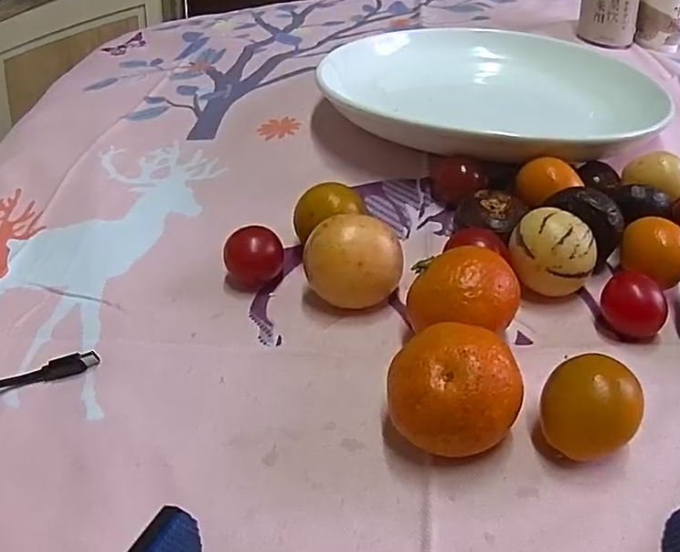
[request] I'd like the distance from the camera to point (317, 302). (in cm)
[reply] About 26.5 cm.
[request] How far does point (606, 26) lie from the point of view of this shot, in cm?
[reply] Roughly 52.9 cm from the viewpoint.
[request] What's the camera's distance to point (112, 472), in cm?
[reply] 20.0 cm.
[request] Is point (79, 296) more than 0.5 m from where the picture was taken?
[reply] No
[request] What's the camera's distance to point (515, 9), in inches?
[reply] 25.2 in from the camera.
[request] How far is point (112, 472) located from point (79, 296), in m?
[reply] Best guess: 0.116 m.
